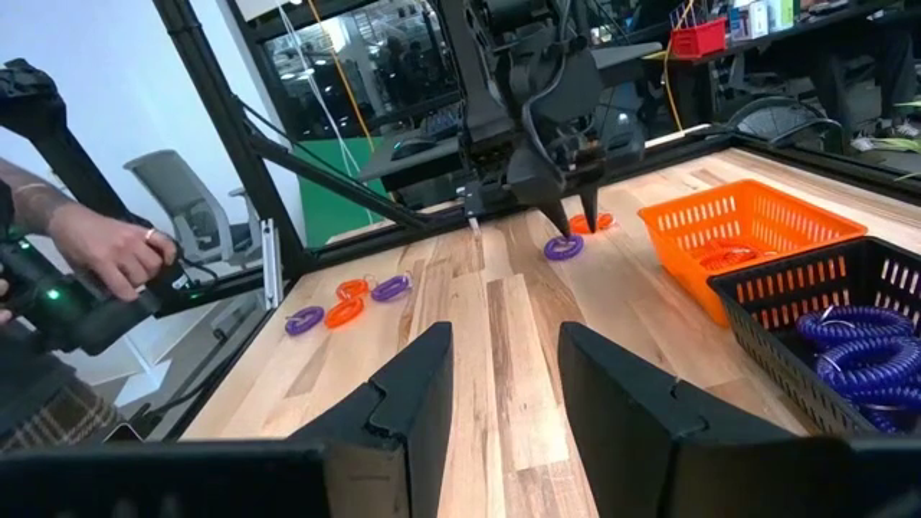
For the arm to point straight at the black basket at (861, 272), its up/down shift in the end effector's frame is 6.1 centimetres down.
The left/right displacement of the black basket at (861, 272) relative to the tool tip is 25.3 centimetres right.
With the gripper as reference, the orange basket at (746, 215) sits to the right.
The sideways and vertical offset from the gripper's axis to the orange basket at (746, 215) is 25.6 centimetres right and 6.0 centimetres down.
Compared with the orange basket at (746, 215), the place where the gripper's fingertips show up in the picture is lower.
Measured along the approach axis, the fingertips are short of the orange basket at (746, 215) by 33.7 centimetres.
